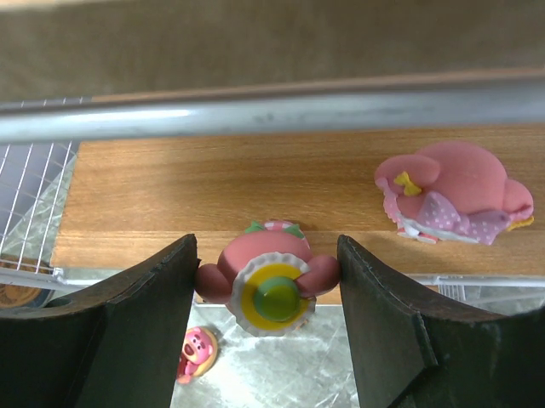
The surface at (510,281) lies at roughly 6 inches from the camera.
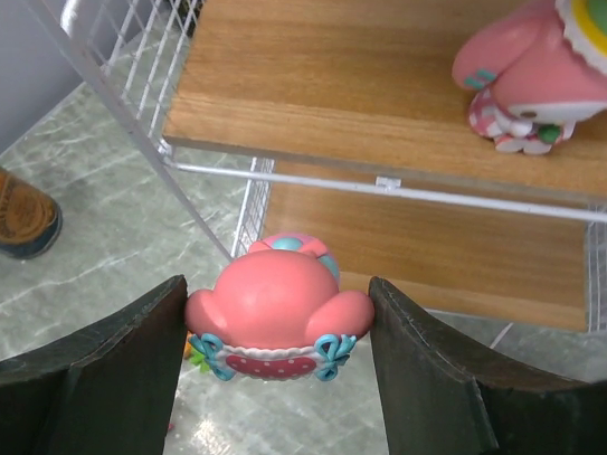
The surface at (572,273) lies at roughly 15 inches from the camera.
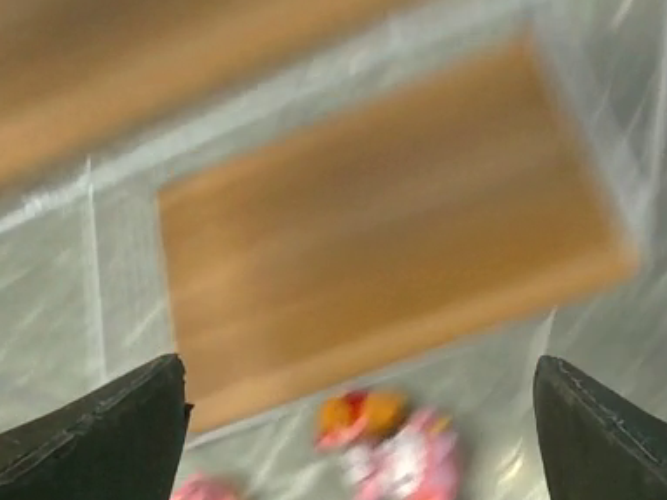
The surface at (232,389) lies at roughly 17 inches from the camera.
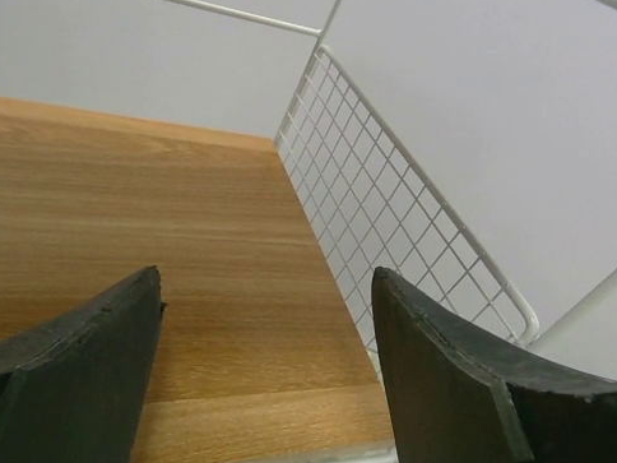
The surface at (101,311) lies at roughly 4 inches from the camera.
